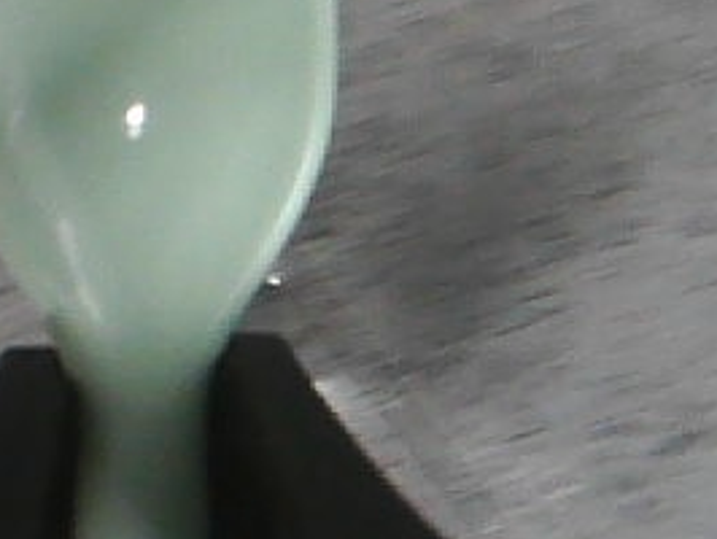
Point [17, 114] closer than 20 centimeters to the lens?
yes
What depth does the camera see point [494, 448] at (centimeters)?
approx. 22.8 centimeters
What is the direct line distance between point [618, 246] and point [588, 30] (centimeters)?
approx. 3.5 centimeters
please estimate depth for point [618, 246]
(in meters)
approx. 0.229 meters
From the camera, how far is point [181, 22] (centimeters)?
approx. 10.9 centimeters
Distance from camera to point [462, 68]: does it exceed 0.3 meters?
no
